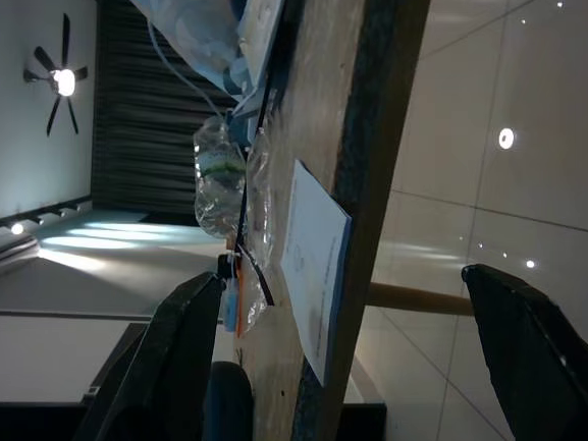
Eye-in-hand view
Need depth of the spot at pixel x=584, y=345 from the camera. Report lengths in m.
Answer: 0.072
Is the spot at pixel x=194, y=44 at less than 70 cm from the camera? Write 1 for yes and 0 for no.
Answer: 1
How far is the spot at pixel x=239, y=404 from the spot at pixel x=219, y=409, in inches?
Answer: 0.6
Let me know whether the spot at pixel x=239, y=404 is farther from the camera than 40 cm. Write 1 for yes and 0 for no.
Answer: 0
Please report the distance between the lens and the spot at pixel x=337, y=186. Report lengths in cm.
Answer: 14.7
